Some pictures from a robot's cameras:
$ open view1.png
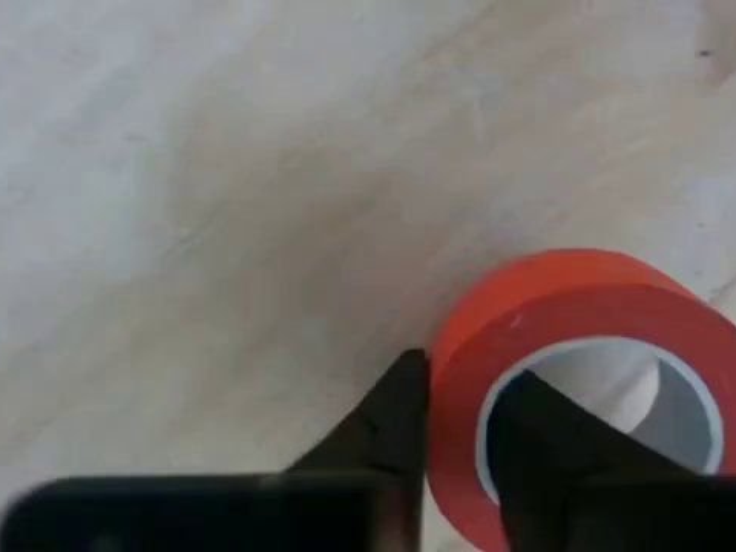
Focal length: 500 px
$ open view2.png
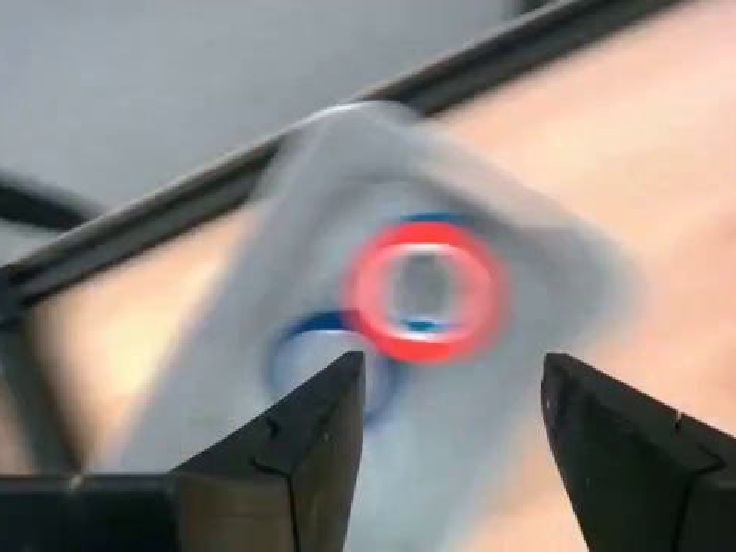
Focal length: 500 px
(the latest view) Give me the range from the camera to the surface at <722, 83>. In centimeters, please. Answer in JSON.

{"answer_cm": 23.6}

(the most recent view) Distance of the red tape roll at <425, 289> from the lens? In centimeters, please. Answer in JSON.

{"answer_cm": 21.5}

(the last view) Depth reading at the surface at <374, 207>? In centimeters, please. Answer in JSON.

{"answer_cm": 26.0}

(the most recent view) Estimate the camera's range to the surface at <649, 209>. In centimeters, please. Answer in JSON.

{"answer_cm": 23.8}

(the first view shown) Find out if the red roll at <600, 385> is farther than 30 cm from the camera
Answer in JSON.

{"answer": false}

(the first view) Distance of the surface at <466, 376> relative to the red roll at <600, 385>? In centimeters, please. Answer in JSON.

{"answer_cm": 4.7}

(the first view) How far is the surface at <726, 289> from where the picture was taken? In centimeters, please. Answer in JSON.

{"answer_cm": 11.4}

